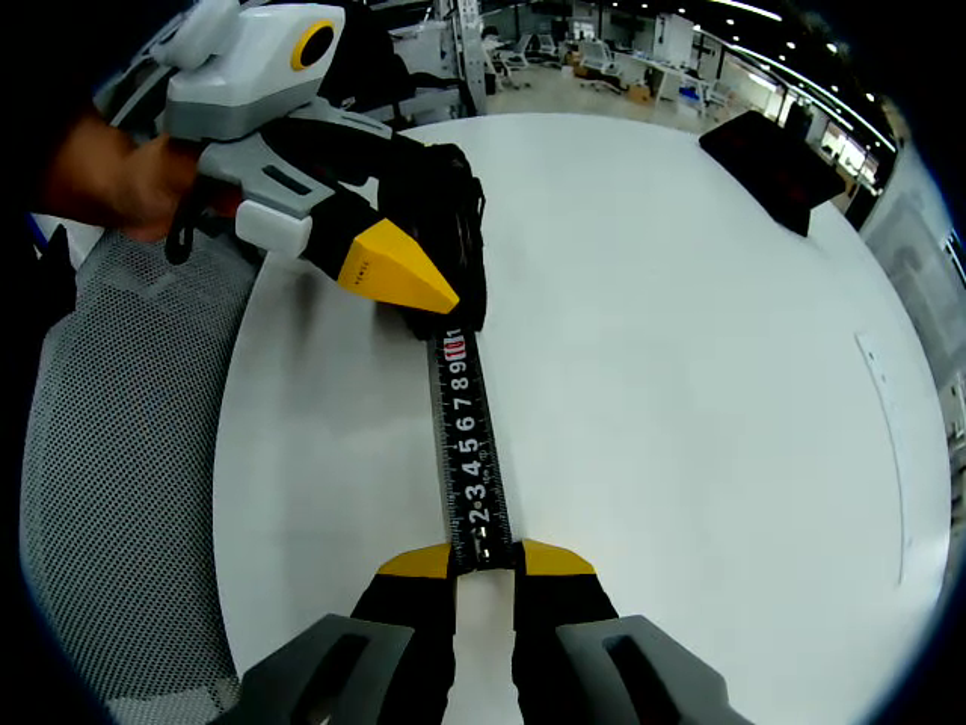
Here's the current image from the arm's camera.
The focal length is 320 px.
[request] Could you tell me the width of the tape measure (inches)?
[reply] 0.9
